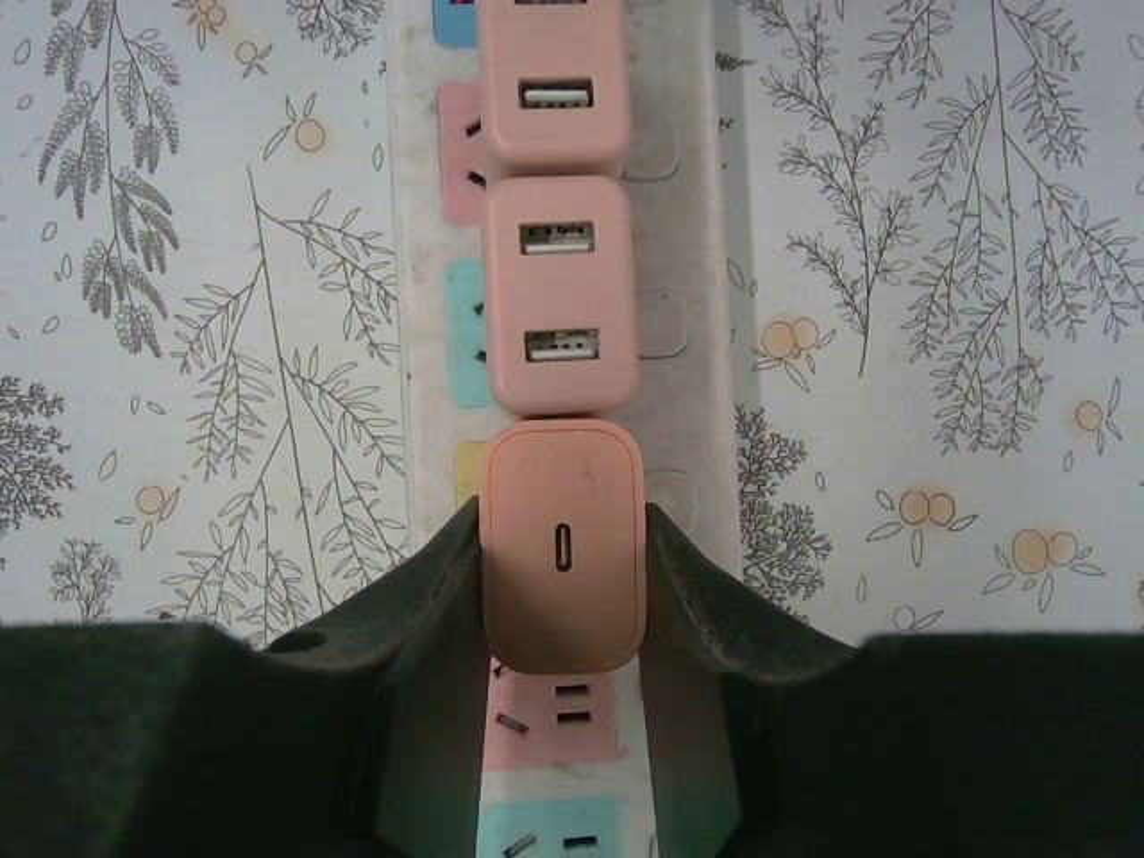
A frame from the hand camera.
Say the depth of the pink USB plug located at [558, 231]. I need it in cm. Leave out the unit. 11.9
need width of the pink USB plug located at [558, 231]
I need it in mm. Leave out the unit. 24
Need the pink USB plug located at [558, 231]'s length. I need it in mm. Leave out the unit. 40
